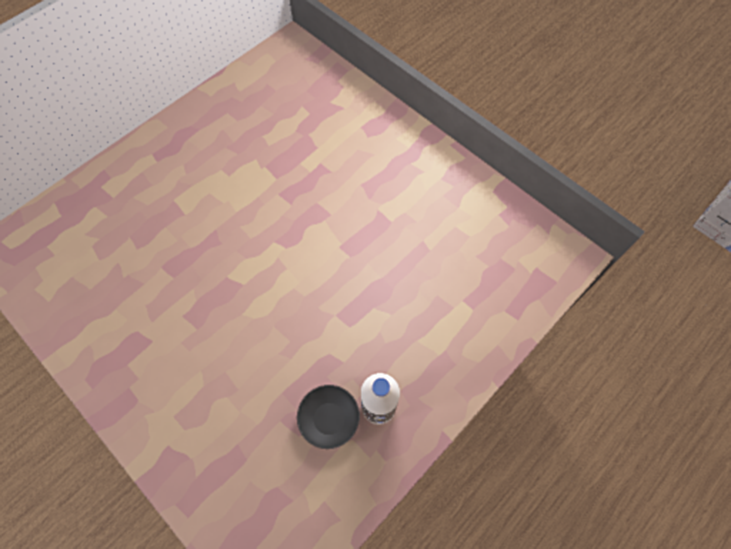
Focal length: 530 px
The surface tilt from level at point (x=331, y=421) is 0 deg.
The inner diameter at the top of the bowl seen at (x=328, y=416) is 4.5 inches.
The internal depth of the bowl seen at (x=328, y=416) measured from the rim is 1.2 inches.
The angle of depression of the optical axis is 65 deg.
